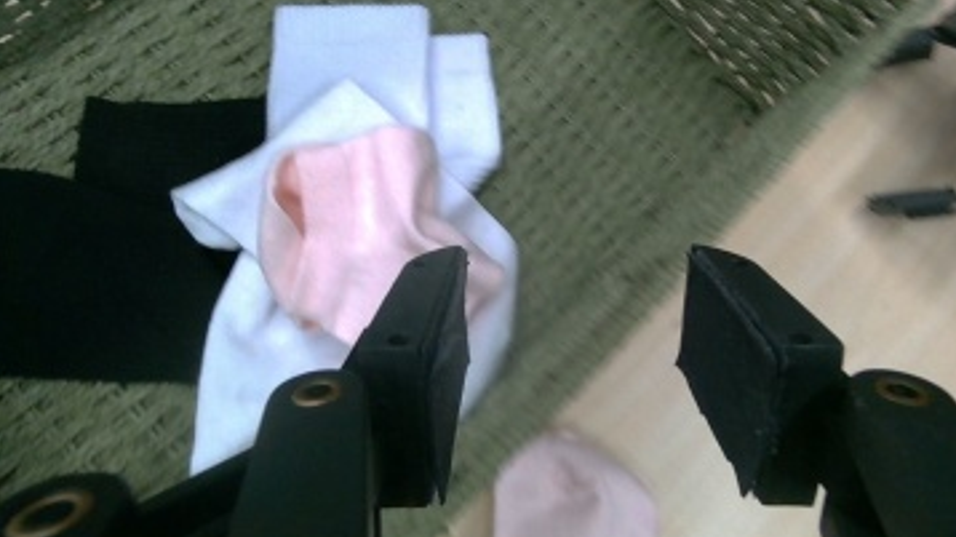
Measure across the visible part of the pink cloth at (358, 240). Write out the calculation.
Physical size ≈ 6.9 cm
Endpoints: (264, 264), (445, 219)
Apparent size = √((445 - 264)² + (264 - 219)²) = 187 px
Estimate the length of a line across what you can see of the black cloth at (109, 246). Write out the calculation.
Physical size ≈ 11.5 cm
Endpoints: (109, 102), (109, 380)
Apparent size = 380 - 102 = 278 px
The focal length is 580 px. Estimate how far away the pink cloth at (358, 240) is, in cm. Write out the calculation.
Depth = focal length · physical size / apparent size = 580 · 6.9 / 187 = 21.4 cm
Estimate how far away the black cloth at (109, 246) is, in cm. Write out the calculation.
Depth = focal length · physical size / apparent size = 580 · 11.5 / 278 = 24.0 cm
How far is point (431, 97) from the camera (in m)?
0.270
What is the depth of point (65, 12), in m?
0.250
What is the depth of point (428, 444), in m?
0.075
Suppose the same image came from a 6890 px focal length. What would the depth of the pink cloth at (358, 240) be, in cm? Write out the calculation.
Depth = focal length · physical size / apparent size = 6890 · 6.9 / 187 = 254.2 cm
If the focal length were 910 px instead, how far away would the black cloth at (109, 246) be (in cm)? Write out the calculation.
Depth = focal length · physical size / apparent size = 910 · 11.5 / 278 = 37.6 cm
